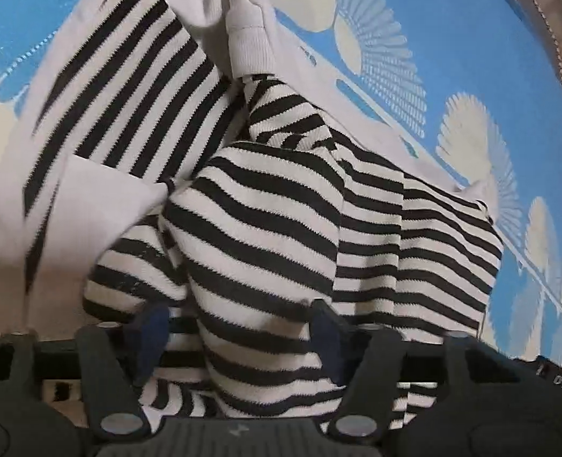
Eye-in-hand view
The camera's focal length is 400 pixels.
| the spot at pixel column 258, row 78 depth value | 0.190 m |
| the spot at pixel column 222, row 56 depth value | 0.204 m |
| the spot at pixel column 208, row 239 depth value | 0.151 m |
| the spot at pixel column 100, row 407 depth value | 0.063 m |
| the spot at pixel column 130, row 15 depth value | 0.172 m |
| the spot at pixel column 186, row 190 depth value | 0.155 m |
